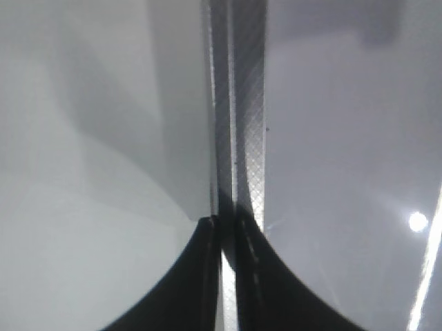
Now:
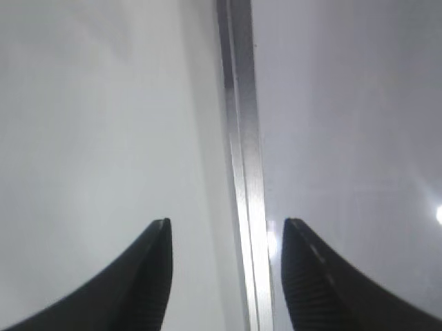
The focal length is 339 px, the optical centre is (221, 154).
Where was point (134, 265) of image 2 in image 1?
on the gripper
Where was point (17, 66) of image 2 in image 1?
out of view
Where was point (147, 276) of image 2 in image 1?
on the gripper
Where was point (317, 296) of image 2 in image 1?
on the gripper
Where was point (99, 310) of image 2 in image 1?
on the gripper
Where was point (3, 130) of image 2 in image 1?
out of view
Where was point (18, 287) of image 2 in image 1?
out of view
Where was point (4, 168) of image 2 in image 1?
out of view
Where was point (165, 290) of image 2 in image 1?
on the gripper
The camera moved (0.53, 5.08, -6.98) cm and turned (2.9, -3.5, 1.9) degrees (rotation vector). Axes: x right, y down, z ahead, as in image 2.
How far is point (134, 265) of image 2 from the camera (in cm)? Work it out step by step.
In image 1: it moves with the camera, so can't triangulate
Depth by eye: about 8.5 cm
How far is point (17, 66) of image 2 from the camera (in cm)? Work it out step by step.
In image 1: out of view, so can't triangulate
Depth by eye: about 19.7 cm
